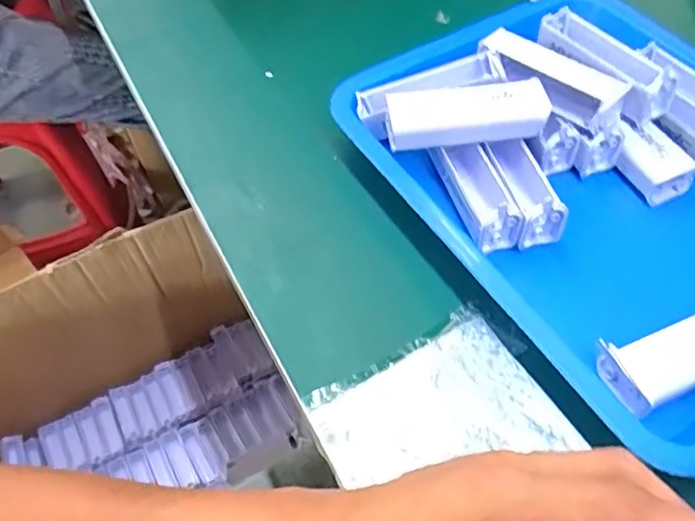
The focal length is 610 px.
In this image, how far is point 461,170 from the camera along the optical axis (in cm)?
41.4

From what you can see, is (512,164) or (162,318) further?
(162,318)

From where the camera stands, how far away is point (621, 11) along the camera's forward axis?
47.5 centimetres

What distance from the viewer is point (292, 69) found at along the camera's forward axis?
772mm

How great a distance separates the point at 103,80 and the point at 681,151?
0.77 metres

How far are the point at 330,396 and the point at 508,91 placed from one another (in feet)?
0.73

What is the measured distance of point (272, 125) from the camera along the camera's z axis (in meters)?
0.87

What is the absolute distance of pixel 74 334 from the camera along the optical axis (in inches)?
32.89

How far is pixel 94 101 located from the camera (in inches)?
35.89

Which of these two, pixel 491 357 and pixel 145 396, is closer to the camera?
pixel 491 357

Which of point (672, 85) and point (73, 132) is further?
point (73, 132)

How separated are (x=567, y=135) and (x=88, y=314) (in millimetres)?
677

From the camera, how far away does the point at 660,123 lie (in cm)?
41.8

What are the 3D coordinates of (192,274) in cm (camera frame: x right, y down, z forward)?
(-21.8, 1.9, 86.2)

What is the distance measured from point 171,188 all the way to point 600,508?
48.16 inches

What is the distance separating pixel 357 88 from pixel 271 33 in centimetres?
32.9

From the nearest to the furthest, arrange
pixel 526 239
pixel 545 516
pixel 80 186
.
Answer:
pixel 545 516 → pixel 526 239 → pixel 80 186

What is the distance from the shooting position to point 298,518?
0.26 m

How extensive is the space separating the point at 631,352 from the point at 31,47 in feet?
2.99

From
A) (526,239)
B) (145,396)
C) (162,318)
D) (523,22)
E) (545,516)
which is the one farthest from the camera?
(145,396)

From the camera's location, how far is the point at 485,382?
0.34 metres

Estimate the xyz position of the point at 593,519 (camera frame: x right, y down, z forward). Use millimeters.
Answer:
(92, 96, 223)

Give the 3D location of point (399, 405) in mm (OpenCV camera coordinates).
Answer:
(29, 80, 335)
